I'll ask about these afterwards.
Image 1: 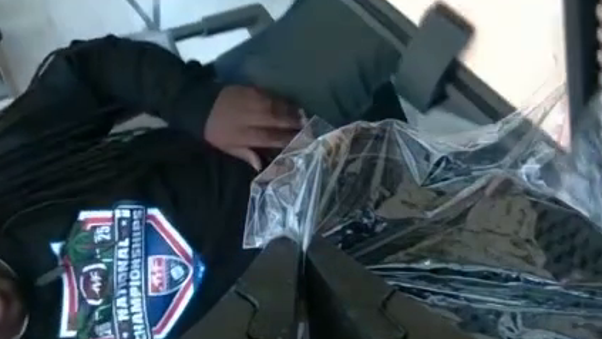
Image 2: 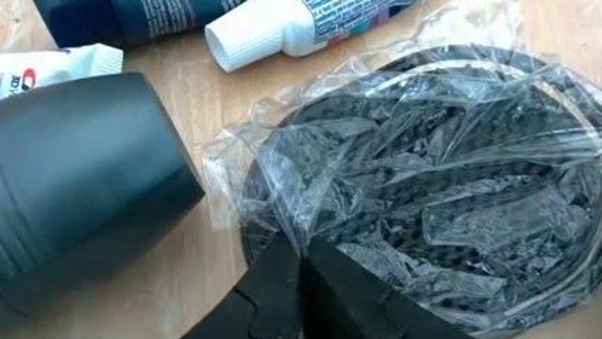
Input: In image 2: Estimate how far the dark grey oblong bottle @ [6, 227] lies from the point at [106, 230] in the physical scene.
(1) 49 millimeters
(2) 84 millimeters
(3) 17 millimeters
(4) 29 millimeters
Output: 3
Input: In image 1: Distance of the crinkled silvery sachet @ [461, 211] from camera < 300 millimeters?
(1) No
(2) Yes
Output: 2
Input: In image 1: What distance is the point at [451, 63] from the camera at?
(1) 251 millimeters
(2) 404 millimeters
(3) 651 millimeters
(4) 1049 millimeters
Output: 1
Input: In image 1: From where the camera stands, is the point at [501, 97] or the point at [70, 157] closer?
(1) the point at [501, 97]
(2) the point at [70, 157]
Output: 1
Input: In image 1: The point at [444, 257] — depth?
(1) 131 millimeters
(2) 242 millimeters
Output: 1
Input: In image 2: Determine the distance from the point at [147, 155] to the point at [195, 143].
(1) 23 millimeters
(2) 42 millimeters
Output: 2
